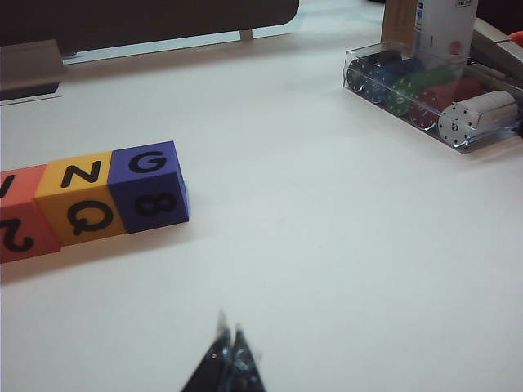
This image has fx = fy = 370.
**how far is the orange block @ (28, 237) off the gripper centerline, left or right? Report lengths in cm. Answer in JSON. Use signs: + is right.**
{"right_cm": -17.5}

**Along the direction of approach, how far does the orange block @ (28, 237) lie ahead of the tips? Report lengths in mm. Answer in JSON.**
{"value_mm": 158}

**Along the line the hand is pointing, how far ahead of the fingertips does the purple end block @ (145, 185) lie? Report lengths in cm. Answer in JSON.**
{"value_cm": 18.0}

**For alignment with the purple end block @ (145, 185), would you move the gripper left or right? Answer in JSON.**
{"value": "left"}

